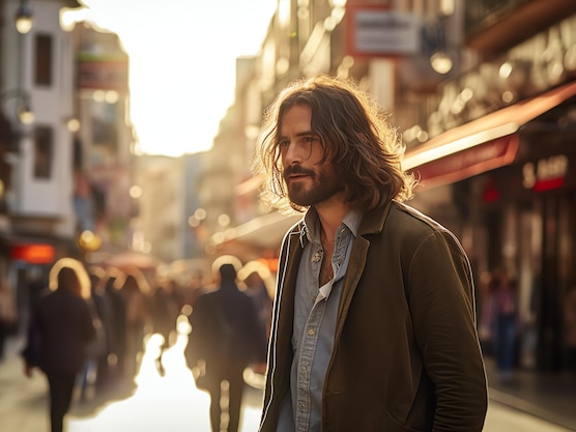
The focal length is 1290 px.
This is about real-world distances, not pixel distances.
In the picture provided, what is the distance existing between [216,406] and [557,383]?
9.21 m

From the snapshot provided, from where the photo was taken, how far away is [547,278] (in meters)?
22.6

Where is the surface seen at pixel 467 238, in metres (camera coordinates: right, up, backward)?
(3.99, -0.51, -28.60)

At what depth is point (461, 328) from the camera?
3.17 m

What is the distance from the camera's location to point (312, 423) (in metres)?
3.35

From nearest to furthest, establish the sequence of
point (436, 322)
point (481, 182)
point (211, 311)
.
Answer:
point (436, 322) < point (211, 311) < point (481, 182)

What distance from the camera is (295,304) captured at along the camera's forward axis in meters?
3.59

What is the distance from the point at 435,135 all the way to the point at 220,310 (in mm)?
17940

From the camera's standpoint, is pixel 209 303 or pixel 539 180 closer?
pixel 209 303

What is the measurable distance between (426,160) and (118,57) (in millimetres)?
25289

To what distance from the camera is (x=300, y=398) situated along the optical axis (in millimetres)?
3373

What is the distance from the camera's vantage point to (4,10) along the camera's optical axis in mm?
46857

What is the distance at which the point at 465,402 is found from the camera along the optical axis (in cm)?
314

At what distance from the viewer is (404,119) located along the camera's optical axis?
121 ft

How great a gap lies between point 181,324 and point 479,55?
3628 centimetres

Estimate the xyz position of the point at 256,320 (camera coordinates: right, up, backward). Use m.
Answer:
(-0.29, -0.95, -11.64)

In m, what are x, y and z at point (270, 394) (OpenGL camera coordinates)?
(-0.05, -0.49, -3.56)

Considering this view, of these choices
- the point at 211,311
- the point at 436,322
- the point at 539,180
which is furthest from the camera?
the point at 539,180

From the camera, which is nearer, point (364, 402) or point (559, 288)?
point (364, 402)

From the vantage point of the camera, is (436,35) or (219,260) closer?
(219,260)

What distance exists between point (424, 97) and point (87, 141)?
119 ft

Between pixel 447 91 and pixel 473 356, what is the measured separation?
25333mm

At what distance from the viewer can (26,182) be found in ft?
154
